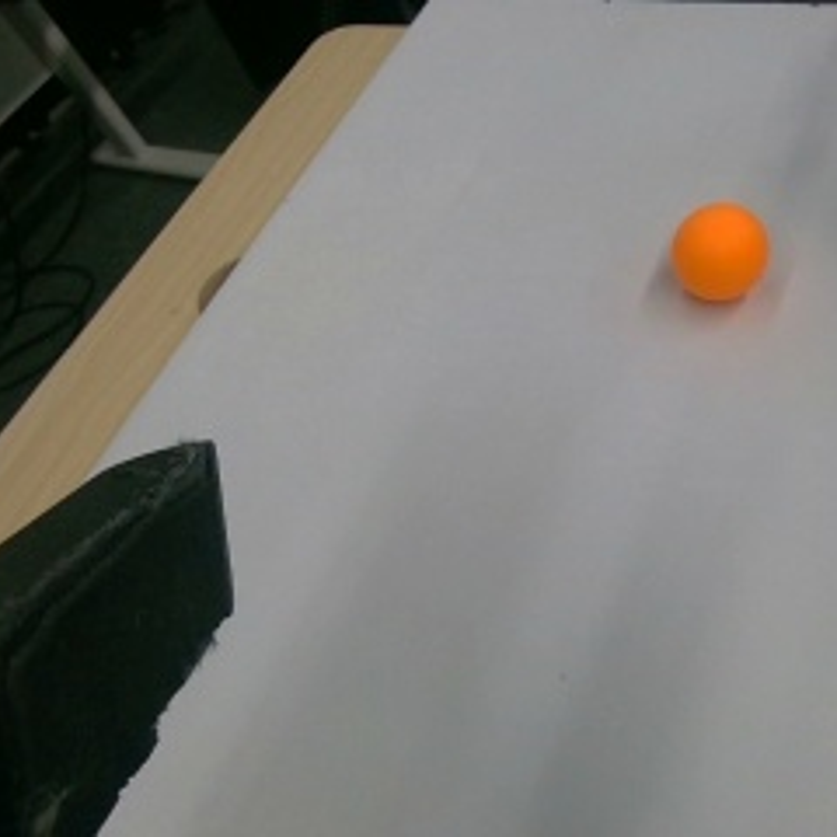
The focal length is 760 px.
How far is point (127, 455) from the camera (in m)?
0.358
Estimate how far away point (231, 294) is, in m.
0.400
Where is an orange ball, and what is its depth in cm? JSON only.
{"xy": [723, 249], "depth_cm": 30.3}
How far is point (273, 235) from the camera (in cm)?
41.8
